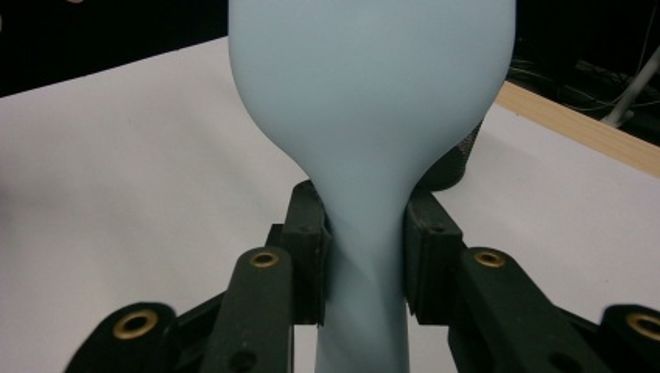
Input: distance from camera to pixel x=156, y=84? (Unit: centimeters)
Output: Roughly 43.3 centimeters.
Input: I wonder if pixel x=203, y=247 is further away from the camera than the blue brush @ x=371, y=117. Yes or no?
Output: Yes.
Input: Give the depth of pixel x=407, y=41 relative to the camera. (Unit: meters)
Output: Roughly 0.073 meters.
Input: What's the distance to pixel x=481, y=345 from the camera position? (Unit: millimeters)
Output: Roughly 62 millimeters.
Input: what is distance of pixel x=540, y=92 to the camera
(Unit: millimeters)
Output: Roughly 1561 millimeters.
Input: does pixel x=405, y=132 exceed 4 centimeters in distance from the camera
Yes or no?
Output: Yes.
